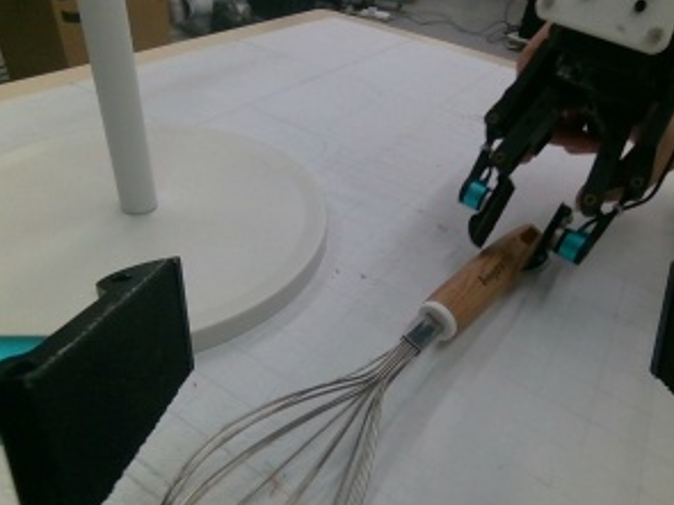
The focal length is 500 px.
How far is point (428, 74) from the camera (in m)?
0.567
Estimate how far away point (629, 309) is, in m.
0.281
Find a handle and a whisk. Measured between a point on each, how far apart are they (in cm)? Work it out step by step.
Handle: at (471, 289), depth: about 24.2 cm
Whisk: at (282, 465), depth: about 18.2 cm
Gap across the image: about 10.2 cm
Depth gap = 24.2 - 18.2 = 6.0 cm
Total distance = sqrt(gap across the image^2 + depth gap^2) = sqrt(10.2^2 + 6.0^2) = 11.8 cm
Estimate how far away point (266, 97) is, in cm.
45.1
